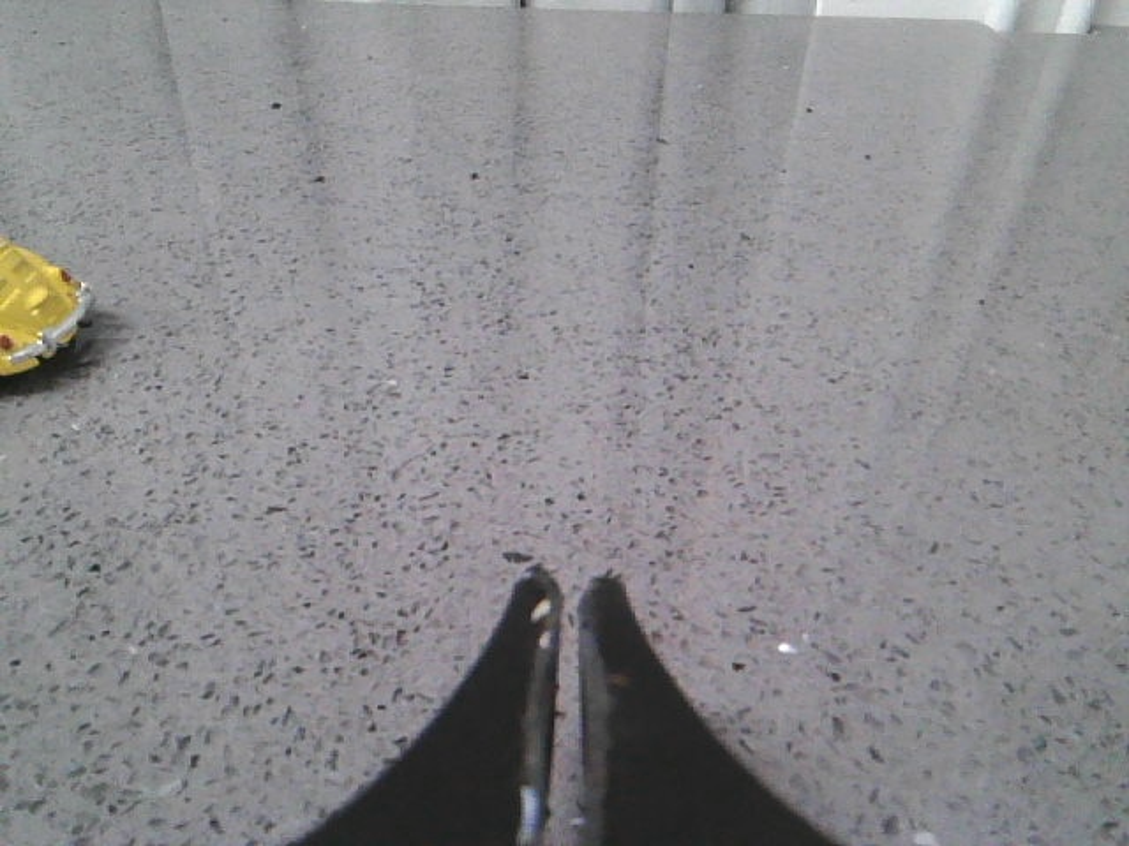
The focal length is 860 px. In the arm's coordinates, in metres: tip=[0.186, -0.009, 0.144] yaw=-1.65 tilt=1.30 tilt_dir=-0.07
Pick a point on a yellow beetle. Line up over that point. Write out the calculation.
Yellow beetle: pixel (44, 304)
Spot straight below the gripper: (581, 807)
Gap right in the image ≈ -0.135 m
Gap up in the image ≈ 0.126 m
Image right, in the arm's axes = (cos(yaw), sin(yaw)) = (cos(-1.65), sin(-1.65)) = (-0.079, -0.997)
Image up, in the arm's axes = (-sin(yaw), cos(yaw)) = (0.997, -0.079)
Move = gap right * image right + gap up * image up = -0.135 * (-0.079, -0.997) + 0.126 * (0.997, -0.079) = (0.136, 0.125) m
New position = tip + move = (0.186, -0.009) + (0.136, 0.125) = (0.322, 0.116) m
Length of the move = sqrt(0.136^2 + 0.125^2) = 0.185 m
Lined up to begin with (within 0.02 m)? 0.185 >= 0.02, so no
